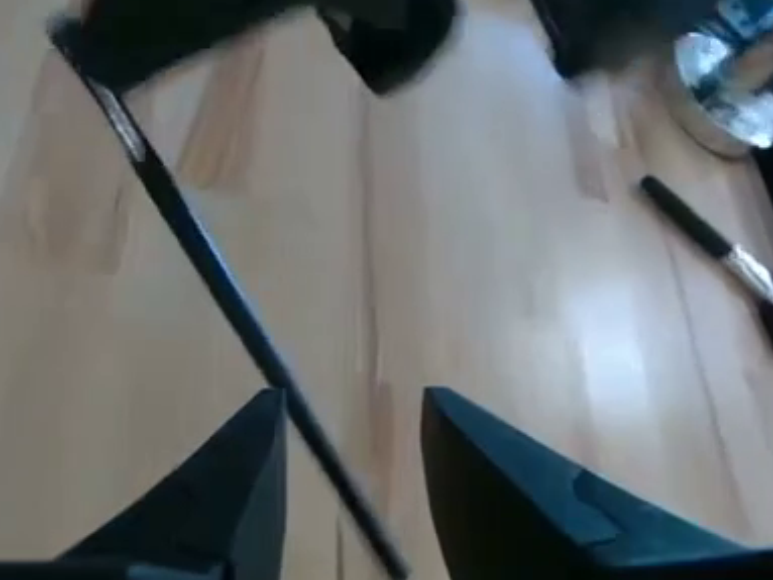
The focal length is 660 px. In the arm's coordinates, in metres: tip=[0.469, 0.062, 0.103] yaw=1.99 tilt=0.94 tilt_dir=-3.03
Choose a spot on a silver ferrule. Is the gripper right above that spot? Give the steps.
Silver ferrule: at (743, 265)
Spot straight below the gripper: (195, 539)
Gap right in the picture ≈ 0.334 m
Gap up in the picture ≈ 0.189 m
Picture right, in the arm's axes = (cos(yaw), sin(yaw)) = (cos(1.99), sin(1.99)) = (-0.407, 0.913)
Picture up, in the arm's axes = (-sin(yaw), cos(yaw)) = (-0.913, -0.407)
Move = gap right × picture right + gap up × picture up = 0.334 × (-0.407, 0.913) + 0.189 × (-0.913, -0.407) = (-0.308, 0.228) m
Goal = tip + move = (0.469, 0.062) + (-0.308, 0.228) = (0.161, 0.290) m
Length of the move = √((-0.308)² + 0.228²) = 0.383 m
Lined up (within 0.02 m)? 0.383 ≥ 0.02, so no
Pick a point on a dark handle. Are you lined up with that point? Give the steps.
Dark handle: at (677, 211)
Spot straight below the gripper: (195, 539)
Gap right in the picture ≈ 0.287 m
Gap up in the picture ≈ 0.216 m
Picture right, in the arm's axes = (cos(yaw), sin(yaw)) = (cos(1.99), sin(1.99)) = (-0.407, 0.913)
Picture up, in the arm's axes = (-sin(yaw), cos(yaw)) = (-0.913, -0.407)
Move = gap right × picture right + gap up × picture up = 0.287 × (-0.407, 0.913) + 0.216 × (-0.913, -0.407) = (-0.314, 0.174) m
Goal = tip + move = (0.469, 0.062) + (-0.314, 0.174) = (0.155, 0.236) m
Length of the move = √((-0.314)² + 0.174²) = 0.359 m
Lined up (within 0.02 m)? 0.359 ≥ 0.02, so no
